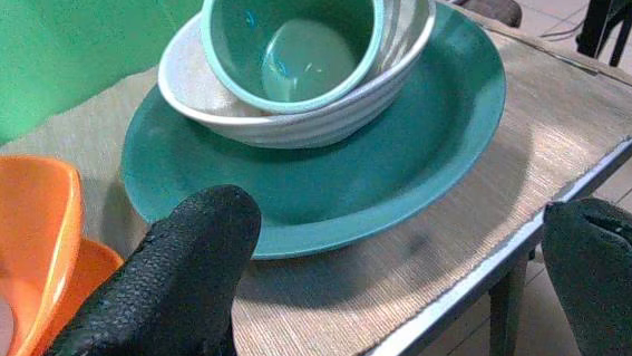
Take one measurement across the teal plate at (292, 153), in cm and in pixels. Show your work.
Physical size ~ 20.4 cm
Endpoints: (130, 201), (505, 90)
Size in the image = sqrt((505 - 130)**2 + (201 - 90)**2) = 391 px
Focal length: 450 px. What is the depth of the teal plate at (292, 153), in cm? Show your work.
Depth = focal length * physical size / size in the image = 450 * 20.4 / 391 = 23.5 cm
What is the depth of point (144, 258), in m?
0.066
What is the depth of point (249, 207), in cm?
9.4
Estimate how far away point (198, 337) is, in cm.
7.1
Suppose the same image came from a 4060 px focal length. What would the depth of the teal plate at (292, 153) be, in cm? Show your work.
Depth = focal length * physical size / size in the image = 4060 * 20.4 / 391 = 211.8 cm
